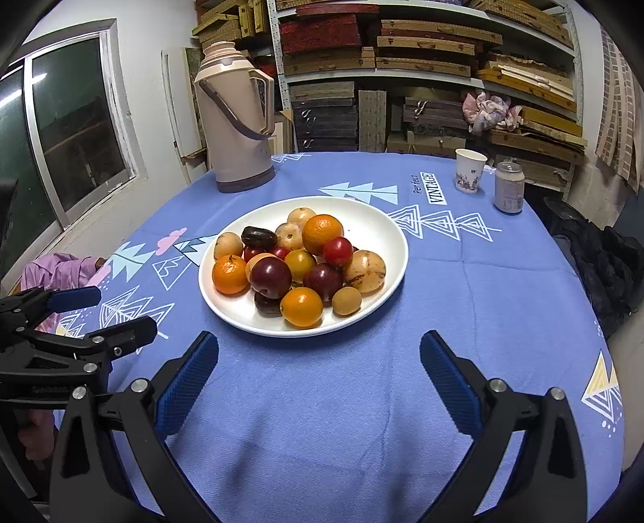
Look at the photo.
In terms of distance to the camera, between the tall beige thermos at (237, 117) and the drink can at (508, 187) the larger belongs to the tall beige thermos.
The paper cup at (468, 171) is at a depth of 417 millimeters.
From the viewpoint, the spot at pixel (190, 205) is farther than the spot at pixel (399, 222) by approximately 157 millimeters.
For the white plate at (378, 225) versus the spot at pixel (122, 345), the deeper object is the white plate at (378, 225).
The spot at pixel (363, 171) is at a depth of 564 millimeters.
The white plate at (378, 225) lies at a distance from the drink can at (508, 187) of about 285 millimeters.
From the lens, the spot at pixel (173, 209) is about 527 millimeters away.
